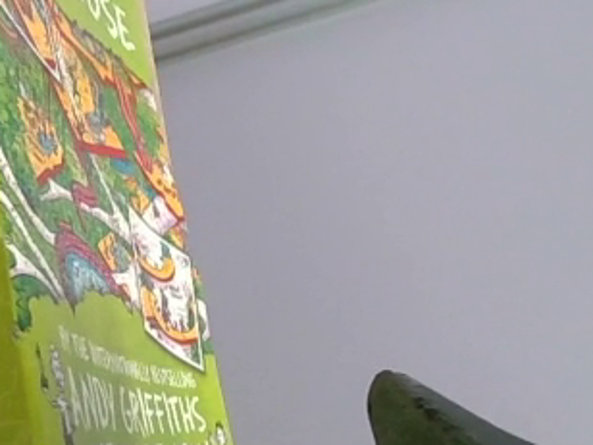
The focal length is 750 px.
Prompt: What is the true 3D distance from pixel <76, 130> to pixel <565, 58>?
(1) 23.8 inches (2) 34.1 inches
Response: 1

Prompt: I need to know: is pixel <451, 220> over 10 inches from the camera?
(1) Yes (2) No
Response: 1

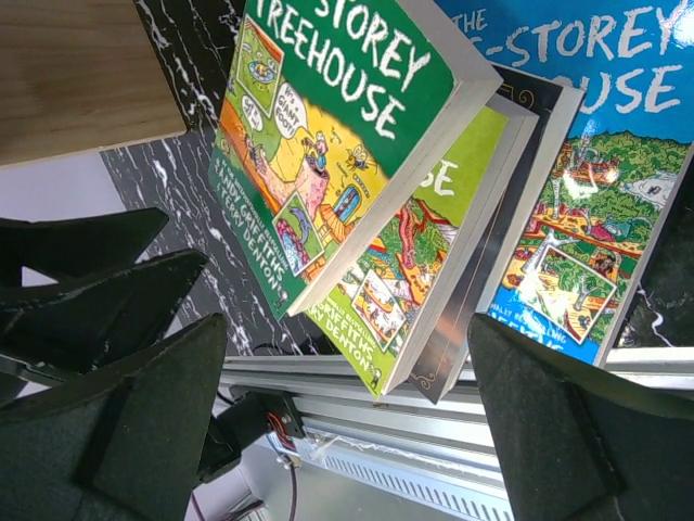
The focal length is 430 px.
Prompt: What is the true 3D distance from pixel <312, 182> to pixel <490, 18>?
(1) 13.0 inches (2) 7.6 inches (3) 2.6 inches (4) 4.5 inches
Response: 4

Prompt: I need to know: is pixel <312, 182> over 3.8 inches from the camera?
(1) Yes (2) No
Response: 1

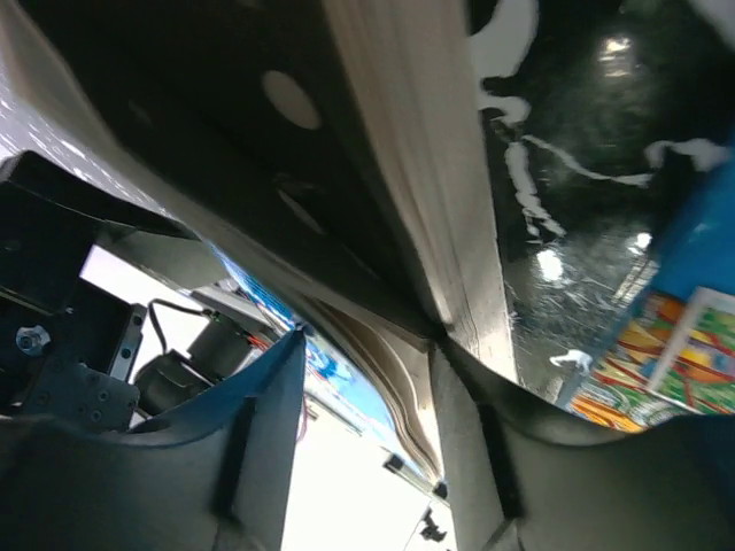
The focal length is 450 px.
Prompt: What is the true 3D distance from pixel <326, 122> to pixel <152, 522>?
(1) 2.2 inches (2) 3.3 inches
Response: 2

Prompt: I need to know: is pixel <152, 522> over 3 inches from the camera?
(1) Yes (2) No
Response: 2

